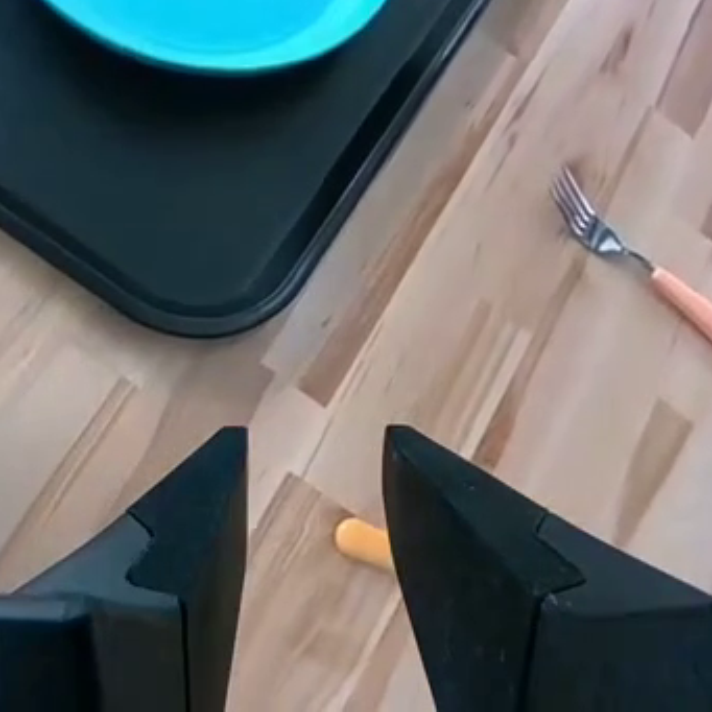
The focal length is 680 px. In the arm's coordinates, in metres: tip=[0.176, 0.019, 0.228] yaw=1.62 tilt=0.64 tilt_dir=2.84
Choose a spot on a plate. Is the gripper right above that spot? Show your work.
Plate: at (203, 15)
Where the gripper would land: (164, 494)
Error right in the image ≈ 0.011 m
Error up in the image ≈ 0.270 m
Image right, in the arm's axes = (cos(yaw), sin(yaw)) = (cos(1.62), sin(1.62)) = (-0.049, 0.999)
Image up, in the arm's axes = (-sin(yaw), cos(yaw)) = (-0.999, -0.049)
Move = error right · image right + error up · image up = 0.011 · (-0.049, 0.999) + 0.270 · (-0.999, -0.049) = (-0.270, -0.002) m
Goal = tip + move = (0.176, 0.019) + (-0.270, -0.002) = (-0.094, 0.017) m
Length of the move = √((-0.270)² + (-0.002)²) = 0.270 m
Lined up (within 0.02 m)? 0.270 ≥ 0.02, so no
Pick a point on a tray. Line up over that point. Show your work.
Tray: at (176, 180)
Where the gripper would land: (164, 494)
Error right in the image ≈ 0.000 m
Error up in the image ≈ 0.169 m
Image right, in the arm's axes = (cos(yaw), sin(yaw)) = (cos(1.62), sin(1.62)) = (-0.049, 0.999)
Image up, in the arm's axes = (-sin(yaw), cos(yaw)) = (-0.999, -0.049)
Move = error right · image right + error up · image up = 0.000 · (-0.049, 0.999) + 0.169 · (-0.999, -0.049) = (-0.169, -0.008) m
Goal = tip + move = (0.176, 0.019) + (-0.169, -0.008) = (0.007, 0.011) m
Length of the move = √((-0.169)² + (-0.008)²) = 0.169 m
Lined up already (within 0.02 m)? 0.169 ≥ 0.02, so no
